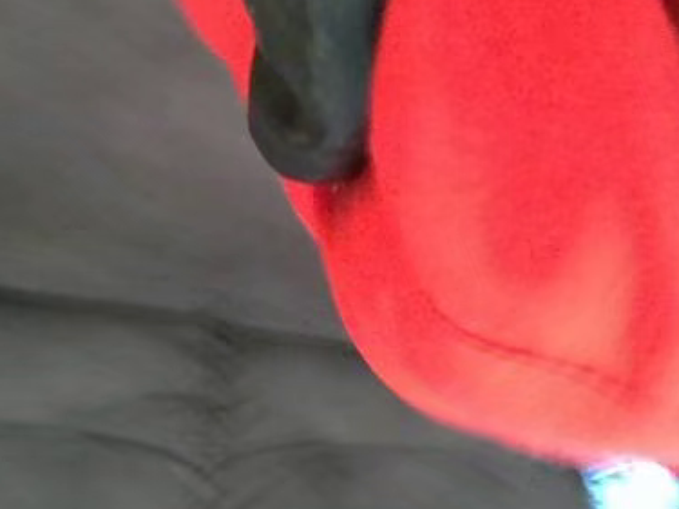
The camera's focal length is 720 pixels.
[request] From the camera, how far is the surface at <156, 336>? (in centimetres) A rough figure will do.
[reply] 83 cm.
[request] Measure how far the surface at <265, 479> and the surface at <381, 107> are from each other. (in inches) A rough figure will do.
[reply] 34 in.
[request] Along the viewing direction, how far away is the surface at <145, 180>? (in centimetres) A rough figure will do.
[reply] 56 cm.
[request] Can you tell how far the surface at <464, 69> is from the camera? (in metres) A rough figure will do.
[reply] 0.06 m.
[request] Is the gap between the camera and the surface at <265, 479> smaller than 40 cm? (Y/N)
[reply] N.
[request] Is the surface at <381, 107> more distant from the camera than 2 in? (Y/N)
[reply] Y.
